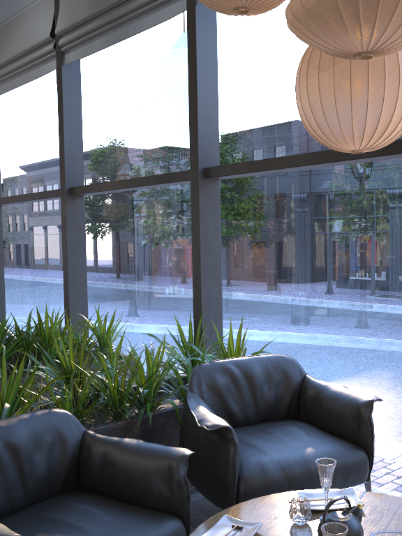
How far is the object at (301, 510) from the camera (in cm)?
237.5
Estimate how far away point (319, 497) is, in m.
2.523
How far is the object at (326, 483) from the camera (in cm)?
239.7
